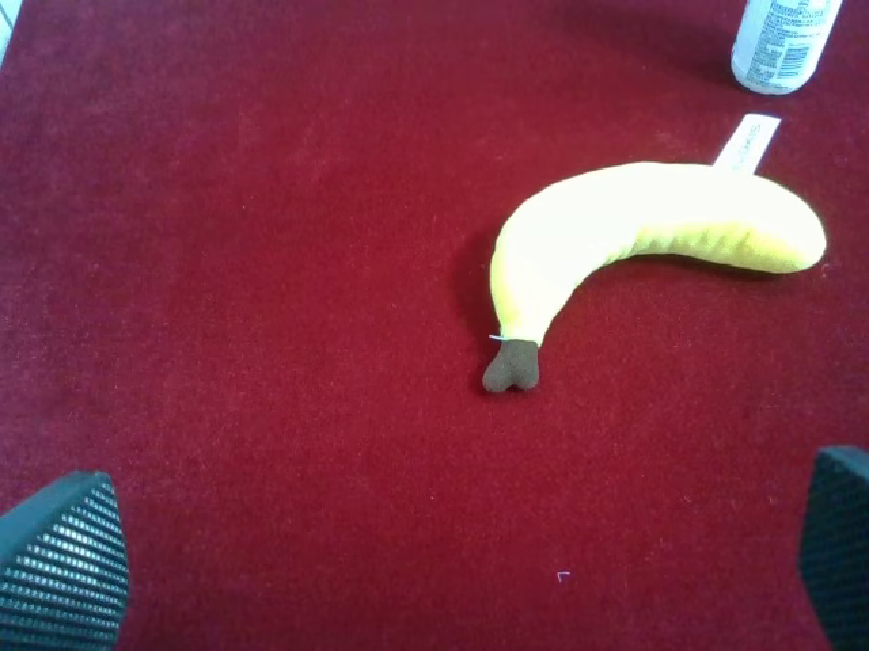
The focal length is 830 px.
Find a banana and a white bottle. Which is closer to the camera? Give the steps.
Banana: at (599, 217), depth ≈ 40.9 cm
White bottle: at (782, 34), depth ≈ 46.2 cm
Compare the depths: 40.9 < 46.2
Answer: banana
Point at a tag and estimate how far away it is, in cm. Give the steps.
Position in the image: (747, 145)
Endpoints: (733, 134), (763, 152)
Size in pixels = √((763 − 733)² + (152 − 134)²) = 35 px
Real size ≈ 2.0 cm
Depth = focal length × real size ÷ size in pixels = 830 × 2.0 ÷ 35 = 47.4 cm
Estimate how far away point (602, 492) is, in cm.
36.8
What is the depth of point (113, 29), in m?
0.554
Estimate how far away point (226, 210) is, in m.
0.465
